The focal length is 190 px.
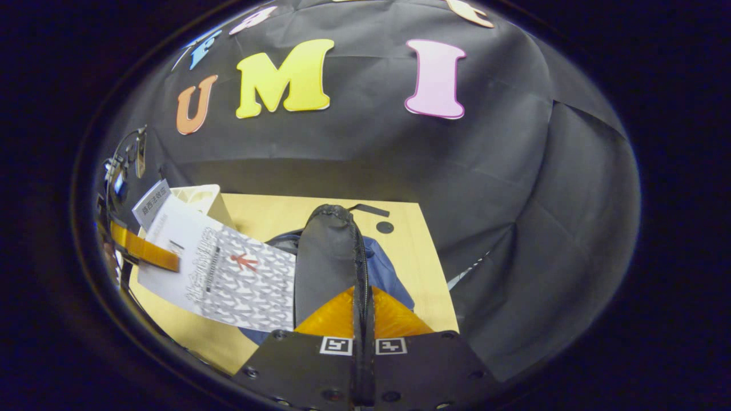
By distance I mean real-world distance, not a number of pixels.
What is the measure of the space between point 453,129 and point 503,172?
0.765ft

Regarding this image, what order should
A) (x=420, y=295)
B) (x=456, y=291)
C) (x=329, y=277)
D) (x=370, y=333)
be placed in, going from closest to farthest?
(x=370, y=333), (x=329, y=277), (x=420, y=295), (x=456, y=291)

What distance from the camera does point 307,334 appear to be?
0.071m

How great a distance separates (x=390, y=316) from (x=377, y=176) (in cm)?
55.8

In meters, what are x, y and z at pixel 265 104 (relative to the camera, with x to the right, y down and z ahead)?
(-0.315, -0.439, 0.435)

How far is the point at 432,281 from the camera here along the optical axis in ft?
1.408

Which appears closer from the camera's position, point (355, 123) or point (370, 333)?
point (370, 333)

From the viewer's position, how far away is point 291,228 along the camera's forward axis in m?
0.569

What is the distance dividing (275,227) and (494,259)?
0.874 meters

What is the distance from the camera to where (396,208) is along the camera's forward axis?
66.9cm

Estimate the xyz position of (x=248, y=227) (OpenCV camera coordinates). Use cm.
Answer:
(-38.8, 1.6, 55.9)

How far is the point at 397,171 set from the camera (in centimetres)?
57.7

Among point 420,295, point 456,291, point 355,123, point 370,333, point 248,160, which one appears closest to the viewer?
point 370,333

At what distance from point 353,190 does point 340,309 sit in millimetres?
586

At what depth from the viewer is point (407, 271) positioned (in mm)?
456

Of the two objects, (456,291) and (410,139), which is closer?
(410,139)

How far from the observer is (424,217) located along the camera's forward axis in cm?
69.9

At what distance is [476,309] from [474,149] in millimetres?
811

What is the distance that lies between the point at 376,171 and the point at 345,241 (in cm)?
46.4

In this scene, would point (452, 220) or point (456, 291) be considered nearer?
point (452, 220)

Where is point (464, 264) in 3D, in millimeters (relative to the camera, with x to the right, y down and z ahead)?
(487, 224, 791)

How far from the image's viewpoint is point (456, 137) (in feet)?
1.469

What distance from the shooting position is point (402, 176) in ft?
1.943
